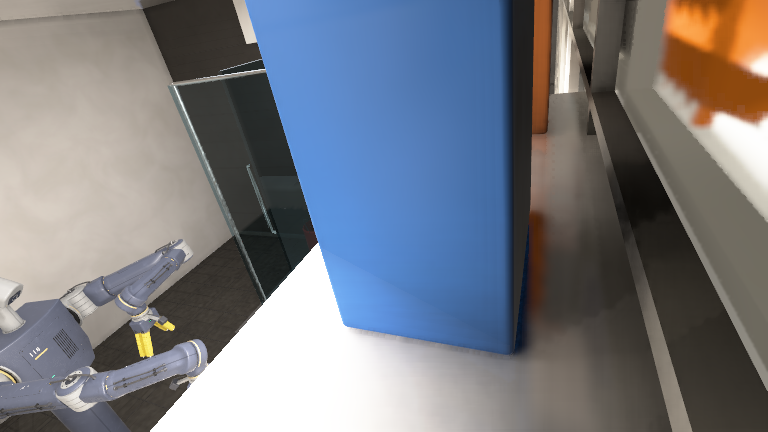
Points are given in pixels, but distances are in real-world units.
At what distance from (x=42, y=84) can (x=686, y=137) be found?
4043 mm

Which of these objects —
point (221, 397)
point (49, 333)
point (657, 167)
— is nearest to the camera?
point (221, 397)

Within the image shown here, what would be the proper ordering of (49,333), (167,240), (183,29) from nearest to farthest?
(49,333) < (183,29) < (167,240)

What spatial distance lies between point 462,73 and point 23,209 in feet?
12.774

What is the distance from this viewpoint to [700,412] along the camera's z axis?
54mm

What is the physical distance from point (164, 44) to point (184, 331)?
277.5 centimetres

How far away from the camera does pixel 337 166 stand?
0.084 meters

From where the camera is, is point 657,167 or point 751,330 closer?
point 751,330

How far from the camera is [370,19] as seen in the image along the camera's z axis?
66 millimetres

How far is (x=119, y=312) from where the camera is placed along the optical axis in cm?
350.9

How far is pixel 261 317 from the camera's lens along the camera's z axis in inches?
4.95

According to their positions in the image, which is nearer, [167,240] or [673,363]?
[673,363]

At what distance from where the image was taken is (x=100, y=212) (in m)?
3.326

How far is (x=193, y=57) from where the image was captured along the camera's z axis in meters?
3.665

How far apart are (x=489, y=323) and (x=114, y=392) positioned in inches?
54.27

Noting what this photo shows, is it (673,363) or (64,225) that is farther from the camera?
(64,225)

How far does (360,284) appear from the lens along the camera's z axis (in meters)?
0.102

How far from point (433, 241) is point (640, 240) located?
50mm

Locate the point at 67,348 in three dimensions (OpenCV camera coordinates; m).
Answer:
(-1.263, 0.529, 1.498)

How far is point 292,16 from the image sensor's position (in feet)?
0.231

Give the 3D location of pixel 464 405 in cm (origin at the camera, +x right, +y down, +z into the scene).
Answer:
(1.9, 4.4, 8.7)

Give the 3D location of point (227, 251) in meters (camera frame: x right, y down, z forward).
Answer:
(-1.847, 0.419, 4.431)

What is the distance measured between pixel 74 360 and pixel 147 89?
3.010 meters
